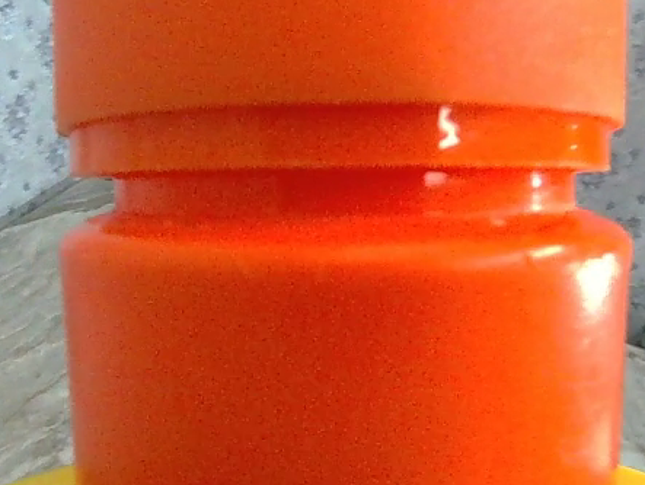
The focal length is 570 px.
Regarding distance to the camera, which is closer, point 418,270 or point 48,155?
point 418,270

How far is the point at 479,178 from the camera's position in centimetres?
4.8

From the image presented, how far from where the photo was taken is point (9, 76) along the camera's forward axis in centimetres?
59.1

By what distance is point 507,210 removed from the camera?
5.0 centimetres

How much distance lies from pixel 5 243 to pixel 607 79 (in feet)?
2.113

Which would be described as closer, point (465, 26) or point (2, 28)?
point (465, 26)

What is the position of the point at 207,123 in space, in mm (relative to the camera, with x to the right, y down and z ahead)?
(-9, -10, 47)

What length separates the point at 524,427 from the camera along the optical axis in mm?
46

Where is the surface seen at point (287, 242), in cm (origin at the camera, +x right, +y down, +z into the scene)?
(-0.3, 0.0, 4.6)

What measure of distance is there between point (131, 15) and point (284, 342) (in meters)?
0.029

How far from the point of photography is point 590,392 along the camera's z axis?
0.049 metres

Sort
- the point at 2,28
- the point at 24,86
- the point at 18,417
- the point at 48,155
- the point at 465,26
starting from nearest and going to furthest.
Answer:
the point at 465,26, the point at 18,417, the point at 2,28, the point at 24,86, the point at 48,155

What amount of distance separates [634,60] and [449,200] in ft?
2.043

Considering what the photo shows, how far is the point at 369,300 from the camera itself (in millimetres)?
44

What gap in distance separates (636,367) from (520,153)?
665 millimetres

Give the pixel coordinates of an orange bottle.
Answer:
(347, 344)

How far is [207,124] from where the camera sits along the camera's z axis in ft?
0.153

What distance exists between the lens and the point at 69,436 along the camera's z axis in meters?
0.419
